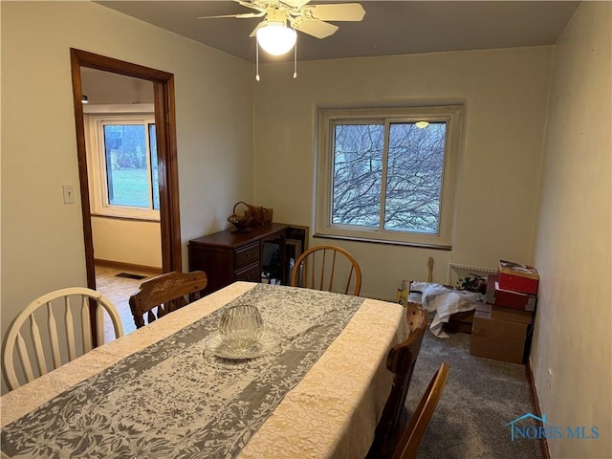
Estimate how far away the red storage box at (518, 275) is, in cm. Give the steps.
Endpoints: (497, 273), (539, 281)
Actual size ≈ 30.1 cm
Apparent size = √((539 − 497)² + (281 − 273)²) = 43 px
Focal length ≈ 390 px
Distance from the camera = focal length × actual size ÷ apparent size = 390 × 30.1 ÷ 43 = 273.0 cm
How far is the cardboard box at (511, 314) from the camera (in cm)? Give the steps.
Endpoints: (490, 311), (532, 319)
Actual size ≈ 30.4 cm
Apparent size = √((532 − 490)² + (319 − 311)²) = 43 px
Distance from the camera = focal length × actual size ÷ apparent size = 390 × 30.4 ÷ 43 = 275.7 cm
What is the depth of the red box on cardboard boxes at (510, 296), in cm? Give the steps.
Endpoints: (486, 287), (536, 301)
Actual size ≈ 36.7 cm
Apparent size = √((536 − 486)² + (301 − 287)²) = 52 px
Distance from the camera = focal length × actual size ÷ apparent size = 390 × 36.7 ÷ 52 = 275.3 cm
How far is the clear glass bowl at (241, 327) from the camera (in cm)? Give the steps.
Endpoints: (241, 303), (242, 350)
Actual size ≈ 17.8 cm
Apparent size = √((242 − 241)² + (350 − 303)²) = 47 px
Distance from the camera = focal length × actual size ÷ apparent size = 390 × 17.8 ÷ 47 = 147.7 cm
